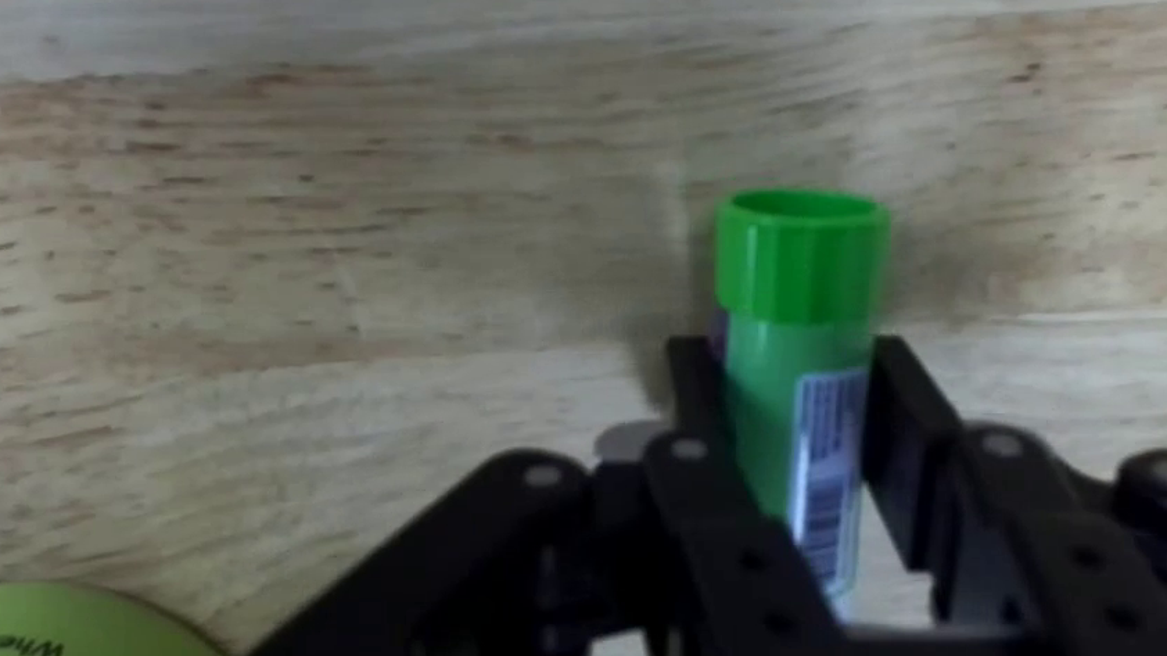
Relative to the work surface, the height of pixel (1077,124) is 0 millimeters.
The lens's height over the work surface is 165 millimeters.
